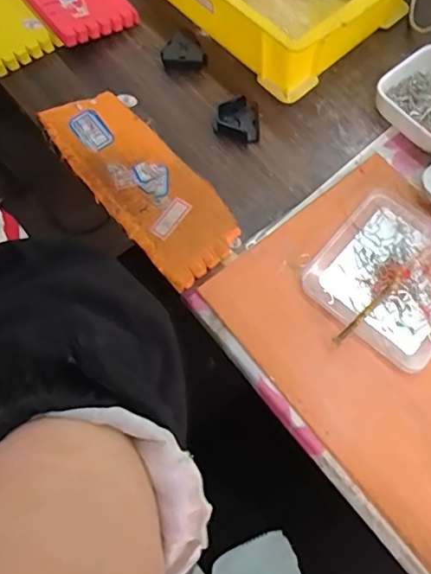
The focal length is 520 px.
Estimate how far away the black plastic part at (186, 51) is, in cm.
46.2
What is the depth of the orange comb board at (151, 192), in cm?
40.9
